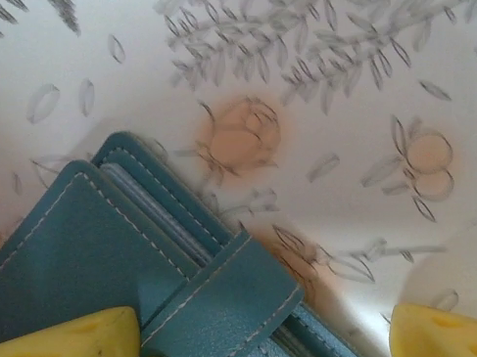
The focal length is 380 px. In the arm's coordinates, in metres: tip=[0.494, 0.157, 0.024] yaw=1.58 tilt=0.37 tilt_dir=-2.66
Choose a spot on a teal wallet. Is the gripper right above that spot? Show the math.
Teal wallet: at (91, 248)
Spot straight below the gripper: (265, 325)
Offset right in the picture ≈ -0.043 m
Offset up in the picture ≈ 0.019 m
Picture right, in the arm's axes = (cos(yaw), sin(yaw)) = (cos(1.58), sin(1.58)) = (-0.009, 1.000)
Picture up, in the arm's axes = (-sin(yaw), cos(yaw)) = (-1.000, -0.009)
Move = offset right × picture right + offset up × picture up = -0.043 × (-0.009, 1.000) + 0.019 × (-1.000, -0.009) = (-0.019, -0.043) m
New position = tip + move = (0.494, 0.157) + (-0.019, -0.043) = (0.475, 0.114) m
Distance to move = √((-0.019)² + (-0.043)²) = 0.047 m
Lined up (within 0.02 m)? 0.047 ≥ 0.02, so no
